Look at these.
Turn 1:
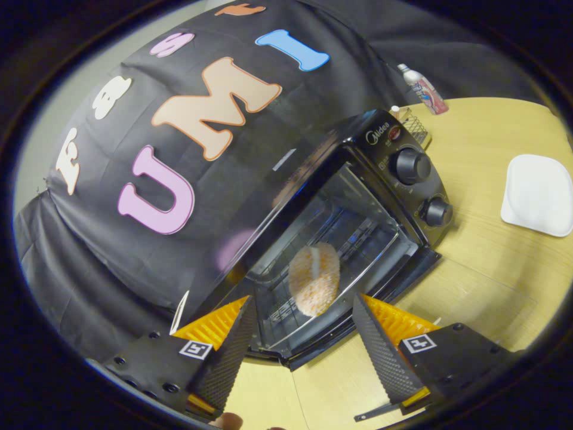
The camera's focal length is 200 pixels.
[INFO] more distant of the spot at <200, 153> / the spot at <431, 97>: the spot at <200, 153>
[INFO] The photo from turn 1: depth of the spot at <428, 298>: 15.8 centimeters
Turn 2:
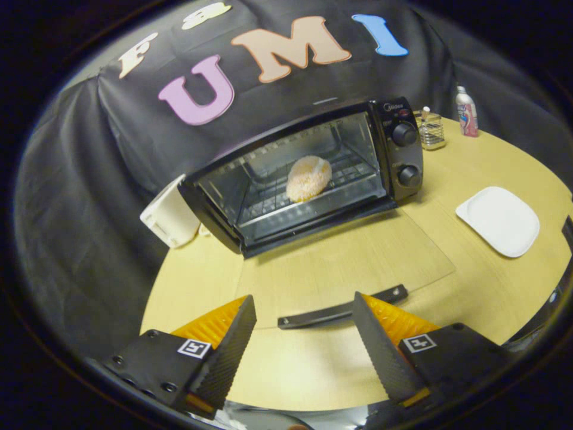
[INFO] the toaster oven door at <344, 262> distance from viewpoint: 25.4 centimeters
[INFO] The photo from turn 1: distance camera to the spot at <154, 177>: 53.5 centimeters
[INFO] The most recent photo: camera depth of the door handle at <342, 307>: 18.9 centimeters
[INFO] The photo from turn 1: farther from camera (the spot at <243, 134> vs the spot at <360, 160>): the spot at <243, 134>
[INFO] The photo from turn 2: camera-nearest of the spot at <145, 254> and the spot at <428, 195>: the spot at <428, 195>
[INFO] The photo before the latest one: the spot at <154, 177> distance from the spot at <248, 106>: 40.0 centimeters
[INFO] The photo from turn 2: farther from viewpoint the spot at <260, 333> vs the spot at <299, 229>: the spot at <299, 229>
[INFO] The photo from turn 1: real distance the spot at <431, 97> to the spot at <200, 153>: 69.8 centimeters
